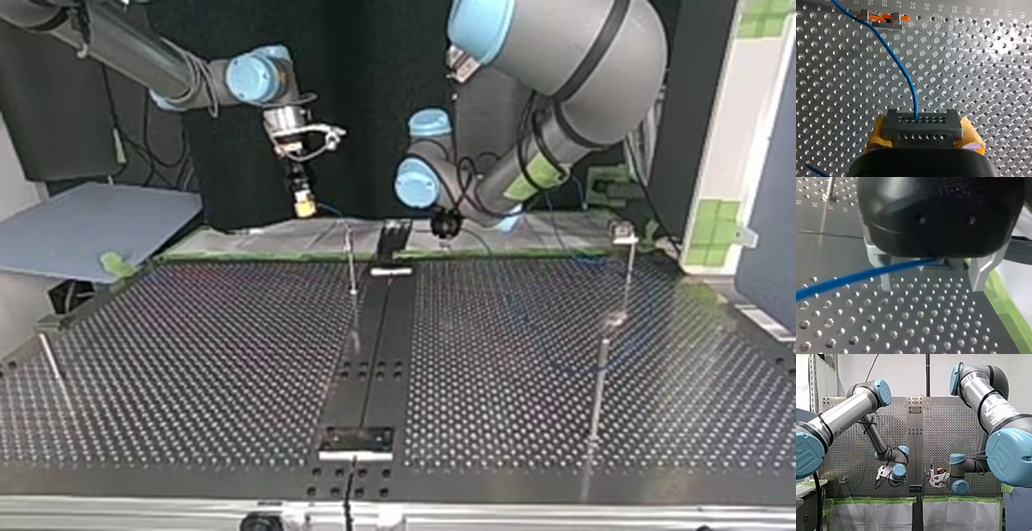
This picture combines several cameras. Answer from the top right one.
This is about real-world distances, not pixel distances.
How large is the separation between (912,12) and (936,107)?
0.490 ft

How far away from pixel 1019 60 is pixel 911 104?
0.595ft

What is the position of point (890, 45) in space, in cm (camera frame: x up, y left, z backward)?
(6.5, 3.5, -33.5)

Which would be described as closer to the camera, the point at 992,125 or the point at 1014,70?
the point at 1014,70

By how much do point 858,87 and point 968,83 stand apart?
0.573ft

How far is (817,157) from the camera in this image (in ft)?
1.244

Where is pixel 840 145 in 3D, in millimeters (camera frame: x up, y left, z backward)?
(-96, 123, -374)

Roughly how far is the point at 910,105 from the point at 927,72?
0.060 meters

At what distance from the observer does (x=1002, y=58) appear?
0.341 m

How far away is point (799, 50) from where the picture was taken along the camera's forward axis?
1.097 ft

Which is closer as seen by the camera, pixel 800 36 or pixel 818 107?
pixel 800 36

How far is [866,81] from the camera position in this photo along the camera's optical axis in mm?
347

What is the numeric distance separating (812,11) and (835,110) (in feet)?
0.490

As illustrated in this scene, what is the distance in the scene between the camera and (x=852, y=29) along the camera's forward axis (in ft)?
1.075

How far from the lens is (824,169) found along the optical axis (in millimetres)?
387

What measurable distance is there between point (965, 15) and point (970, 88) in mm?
109

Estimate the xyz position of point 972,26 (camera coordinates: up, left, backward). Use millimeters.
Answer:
(91, -86, -327)

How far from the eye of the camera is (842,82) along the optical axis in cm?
34.7

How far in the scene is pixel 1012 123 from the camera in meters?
0.367

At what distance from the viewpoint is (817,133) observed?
1.211ft
